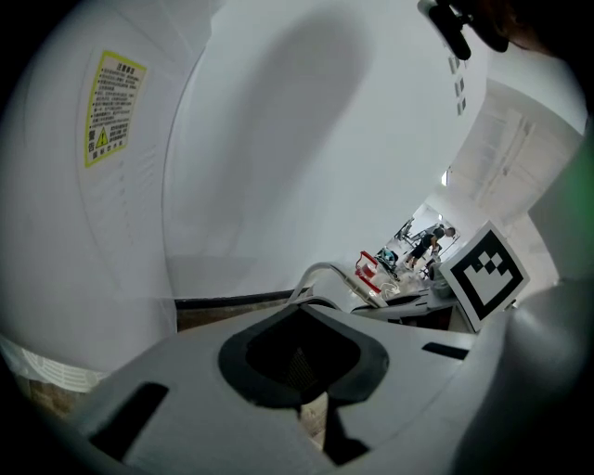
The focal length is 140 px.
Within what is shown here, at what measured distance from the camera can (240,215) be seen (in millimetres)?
335

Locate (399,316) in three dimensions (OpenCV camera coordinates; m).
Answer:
(0.101, 0.078, 0.108)

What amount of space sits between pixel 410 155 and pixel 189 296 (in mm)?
1043

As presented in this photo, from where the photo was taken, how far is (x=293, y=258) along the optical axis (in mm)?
570

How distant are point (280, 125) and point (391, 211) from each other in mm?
667

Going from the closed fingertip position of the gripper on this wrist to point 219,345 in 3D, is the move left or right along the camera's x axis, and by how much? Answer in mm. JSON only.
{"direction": "left", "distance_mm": 44}

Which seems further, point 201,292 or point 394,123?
point 201,292

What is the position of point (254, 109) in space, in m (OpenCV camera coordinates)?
(-0.071, -0.220, 0.185)

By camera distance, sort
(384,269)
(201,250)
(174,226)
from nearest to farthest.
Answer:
(174,226), (201,250), (384,269)

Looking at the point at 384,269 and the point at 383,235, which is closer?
the point at 383,235

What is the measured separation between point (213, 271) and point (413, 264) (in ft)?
13.508

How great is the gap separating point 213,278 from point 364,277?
0.592 m

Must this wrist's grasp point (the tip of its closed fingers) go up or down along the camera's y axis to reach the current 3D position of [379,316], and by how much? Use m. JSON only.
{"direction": "down", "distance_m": 0.033}

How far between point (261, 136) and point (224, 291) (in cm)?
58.4

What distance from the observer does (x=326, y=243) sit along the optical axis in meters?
0.589

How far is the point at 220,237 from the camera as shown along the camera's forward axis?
0.351 metres

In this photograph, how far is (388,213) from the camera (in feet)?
2.104

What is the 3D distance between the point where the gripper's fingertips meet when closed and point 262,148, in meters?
0.274

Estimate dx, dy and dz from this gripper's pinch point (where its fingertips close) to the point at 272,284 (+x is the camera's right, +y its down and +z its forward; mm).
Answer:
(-125, 179, 555)

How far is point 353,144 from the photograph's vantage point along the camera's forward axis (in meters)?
0.307

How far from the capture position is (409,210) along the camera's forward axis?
738mm

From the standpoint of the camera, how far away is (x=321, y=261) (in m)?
0.693

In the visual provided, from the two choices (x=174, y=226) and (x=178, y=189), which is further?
(x=174, y=226)

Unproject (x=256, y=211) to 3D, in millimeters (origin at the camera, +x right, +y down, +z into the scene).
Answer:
(-101, -67, 345)

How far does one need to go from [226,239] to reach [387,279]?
241.3cm

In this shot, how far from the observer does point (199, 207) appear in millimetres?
270

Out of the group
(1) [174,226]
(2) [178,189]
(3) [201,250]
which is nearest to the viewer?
(2) [178,189]
